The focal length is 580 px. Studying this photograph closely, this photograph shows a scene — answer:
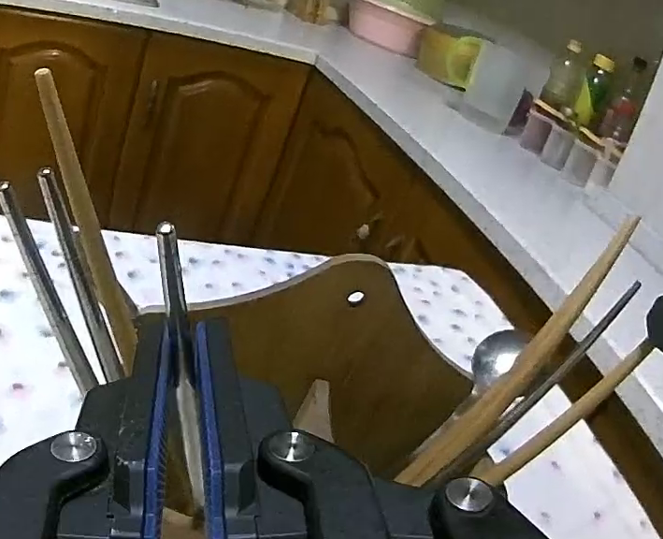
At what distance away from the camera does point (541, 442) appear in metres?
0.186

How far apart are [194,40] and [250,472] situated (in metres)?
1.125

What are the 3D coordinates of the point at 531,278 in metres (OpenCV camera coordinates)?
(0.230, 0.015, 0.633)

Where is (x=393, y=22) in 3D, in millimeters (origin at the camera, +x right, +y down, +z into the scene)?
(193, -653, 1472)

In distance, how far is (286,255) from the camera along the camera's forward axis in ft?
1.791

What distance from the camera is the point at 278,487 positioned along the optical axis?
0.079 m

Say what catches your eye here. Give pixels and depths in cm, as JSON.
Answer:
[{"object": "slatted wooden utensil holder", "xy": [354, 353], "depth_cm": 21.9}, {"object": "thin metal chopstick", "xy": [169, 269], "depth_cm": 13.3}, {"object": "metal spoon", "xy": [499, 357], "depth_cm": 24.1}]

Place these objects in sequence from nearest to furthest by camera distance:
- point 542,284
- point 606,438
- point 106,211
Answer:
point 606,438 → point 542,284 → point 106,211

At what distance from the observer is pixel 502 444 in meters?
0.432

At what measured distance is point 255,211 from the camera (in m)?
1.359

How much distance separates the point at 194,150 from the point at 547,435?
113.1 centimetres

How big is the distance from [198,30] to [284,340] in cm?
101.3

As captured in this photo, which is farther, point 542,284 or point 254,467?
point 542,284

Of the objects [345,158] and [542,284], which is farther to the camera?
[345,158]

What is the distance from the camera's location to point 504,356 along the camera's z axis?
24.1cm

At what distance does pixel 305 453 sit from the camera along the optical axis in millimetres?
83

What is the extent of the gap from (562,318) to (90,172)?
113.7 cm

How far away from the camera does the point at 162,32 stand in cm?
102.8
